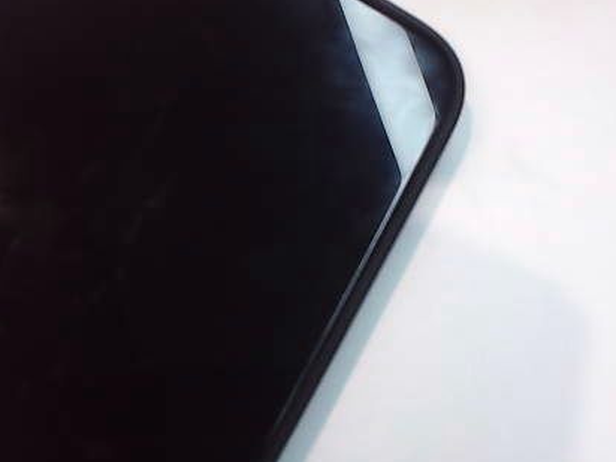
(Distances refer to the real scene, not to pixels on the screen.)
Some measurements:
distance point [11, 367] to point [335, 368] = 52 mm
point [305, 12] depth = 126 mm
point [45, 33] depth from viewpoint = 129 mm
